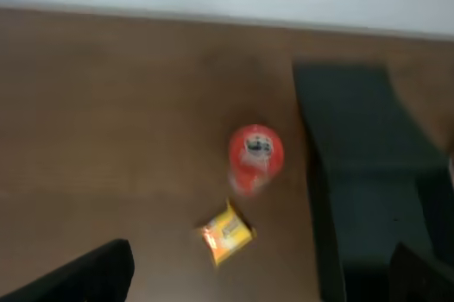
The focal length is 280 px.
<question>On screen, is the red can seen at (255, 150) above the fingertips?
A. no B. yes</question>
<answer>B</answer>
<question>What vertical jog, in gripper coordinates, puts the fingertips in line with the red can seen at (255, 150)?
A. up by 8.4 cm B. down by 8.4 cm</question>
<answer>B</answer>
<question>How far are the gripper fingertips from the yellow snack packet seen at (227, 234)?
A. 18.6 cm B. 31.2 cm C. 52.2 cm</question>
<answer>B</answer>
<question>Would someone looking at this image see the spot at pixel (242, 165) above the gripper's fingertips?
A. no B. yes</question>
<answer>B</answer>
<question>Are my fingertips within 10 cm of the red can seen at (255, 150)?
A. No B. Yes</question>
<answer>A</answer>
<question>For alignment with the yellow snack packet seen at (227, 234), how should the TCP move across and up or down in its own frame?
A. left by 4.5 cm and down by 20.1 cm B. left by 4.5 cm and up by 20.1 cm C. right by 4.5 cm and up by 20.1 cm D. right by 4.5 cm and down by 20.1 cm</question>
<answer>A</answer>
